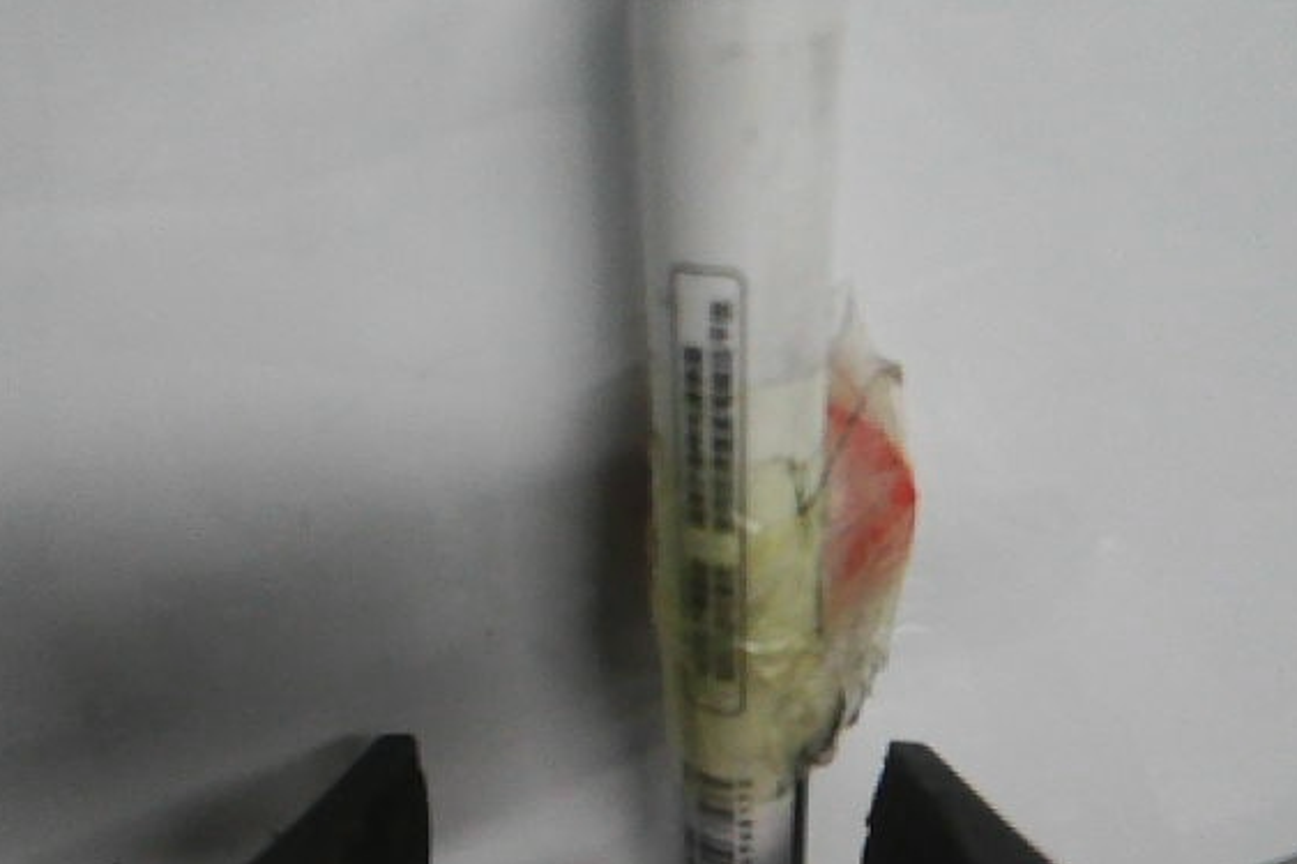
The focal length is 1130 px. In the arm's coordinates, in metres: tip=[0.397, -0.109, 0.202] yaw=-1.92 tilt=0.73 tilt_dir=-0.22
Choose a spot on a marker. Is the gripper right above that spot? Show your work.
Marker: pixel (736, 65)
Going straight down, the gripper lands at: (664, 844)
Offset right in the picture ~ 0.011 m
Offset up in the picture ~ 0.043 m
Picture right, in the arm's axes = (cos(yaw), sin(yaw)) = (cos(-1.92), sin(-1.92)) = (-0.342, -0.940)
Picture up, in the arm's axes = (-sin(yaw), cos(yaw)) = (0.940, -0.342)
Move = offset right * picture right + offset up * picture up = 0.011 * (-0.342, -0.940) + 0.043 * (0.940, -0.342) = (0.037, -0.025) m
New position = tip + move = (0.397, -0.109) + (0.037, -0.025) = (0.434, -0.134) m
Length of the move = sqrt(0.037**2 + (-0.025)**2) = 0.045 m
Lined up (within 0.02 m)? 0.045 >= 0.02, so no
